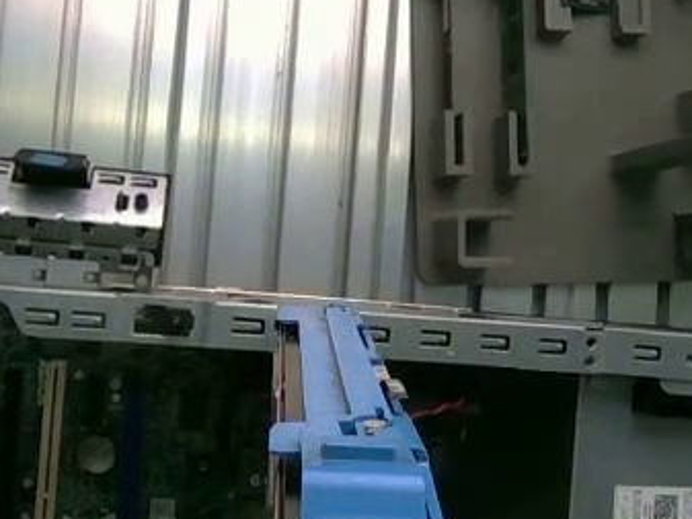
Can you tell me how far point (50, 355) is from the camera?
1.337ft

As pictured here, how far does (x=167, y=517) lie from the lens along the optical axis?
0.419m

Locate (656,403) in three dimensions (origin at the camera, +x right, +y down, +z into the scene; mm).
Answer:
(118, 55, 315)

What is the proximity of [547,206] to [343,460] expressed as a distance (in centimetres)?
37.6

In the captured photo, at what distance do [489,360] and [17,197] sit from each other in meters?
0.186

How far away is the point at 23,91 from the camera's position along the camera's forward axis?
1.402 ft

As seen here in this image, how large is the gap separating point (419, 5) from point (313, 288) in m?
0.173

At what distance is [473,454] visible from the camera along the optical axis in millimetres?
415

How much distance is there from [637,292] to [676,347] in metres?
0.196

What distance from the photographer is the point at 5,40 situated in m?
0.426

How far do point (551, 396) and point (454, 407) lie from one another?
0.057 meters

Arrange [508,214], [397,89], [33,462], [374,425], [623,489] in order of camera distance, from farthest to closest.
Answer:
[397,89] > [508,214] > [33,462] > [623,489] > [374,425]

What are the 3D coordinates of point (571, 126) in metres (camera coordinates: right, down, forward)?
(0.131, -0.078, 0.482)

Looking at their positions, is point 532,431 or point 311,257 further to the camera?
point 311,257

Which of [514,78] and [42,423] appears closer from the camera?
[42,423]

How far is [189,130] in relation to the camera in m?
0.446

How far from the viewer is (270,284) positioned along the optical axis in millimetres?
453

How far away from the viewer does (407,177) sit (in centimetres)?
47.1

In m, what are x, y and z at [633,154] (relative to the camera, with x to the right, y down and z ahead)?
(0.160, -0.059, 0.465)

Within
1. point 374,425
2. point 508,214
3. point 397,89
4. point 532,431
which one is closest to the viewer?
point 374,425

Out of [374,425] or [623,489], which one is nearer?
[374,425]

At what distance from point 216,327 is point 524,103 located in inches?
9.90

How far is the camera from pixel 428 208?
1.522 ft
